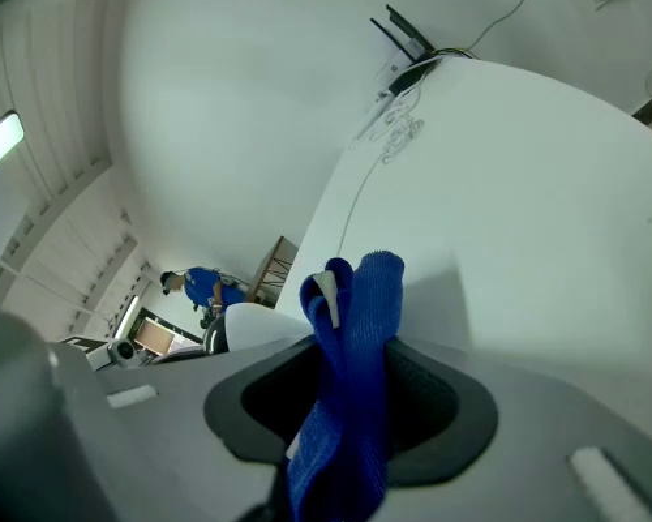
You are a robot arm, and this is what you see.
Checking the surface at 373,183 against the folded blue cloth at 352,398, the one with less depth is the folded blue cloth at 352,398.
Relative to the camera, the surface at 520,325 sits at a depth of 5.8 cm.
Of the surface at 423,358 and the surface at 416,72, the camera is closer to the surface at 423,358.
